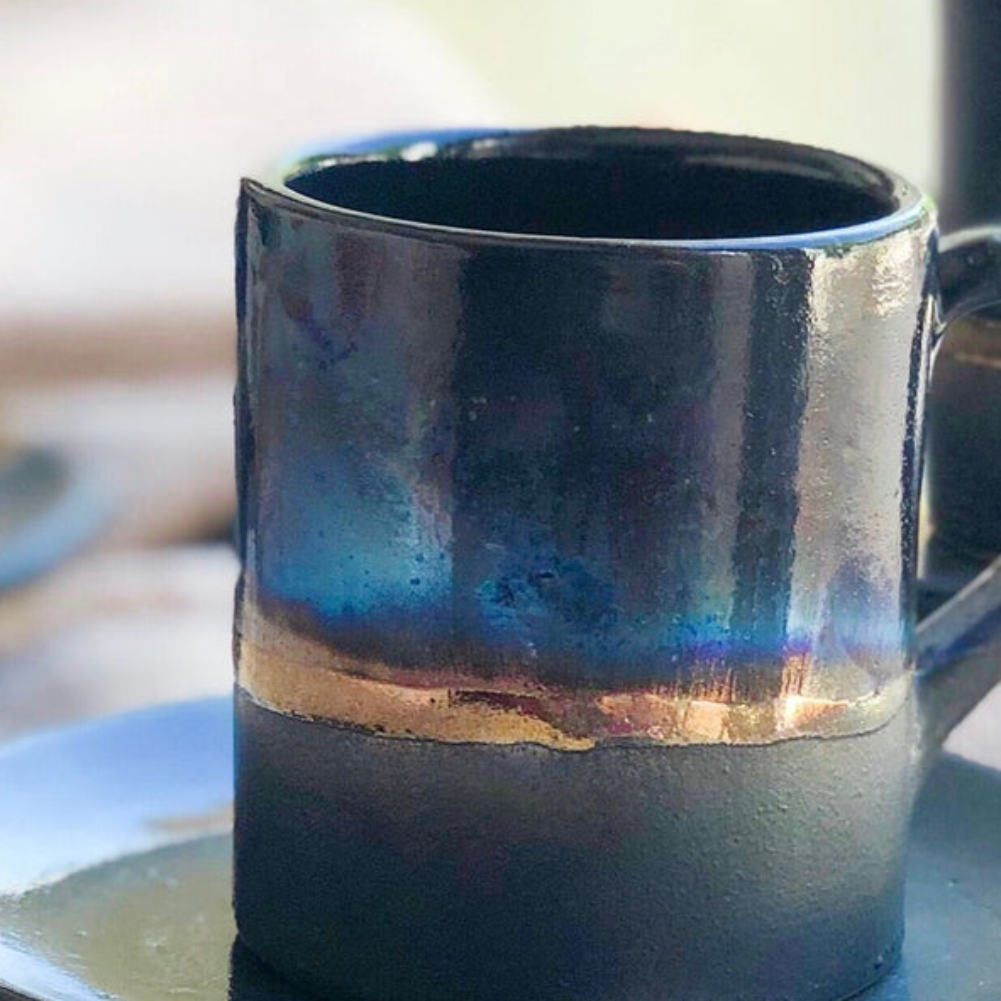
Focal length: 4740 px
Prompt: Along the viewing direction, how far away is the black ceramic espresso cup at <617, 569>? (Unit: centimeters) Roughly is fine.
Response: ~43 cm

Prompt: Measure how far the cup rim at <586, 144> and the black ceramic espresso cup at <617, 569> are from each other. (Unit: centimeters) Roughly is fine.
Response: ~6 cm

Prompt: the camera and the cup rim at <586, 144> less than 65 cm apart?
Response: yes

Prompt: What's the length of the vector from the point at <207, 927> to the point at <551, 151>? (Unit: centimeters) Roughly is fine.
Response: ~8 cm

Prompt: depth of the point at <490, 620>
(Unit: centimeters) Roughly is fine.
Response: ~43 cm

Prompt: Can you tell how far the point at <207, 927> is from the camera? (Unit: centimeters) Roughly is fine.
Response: ~47 cm

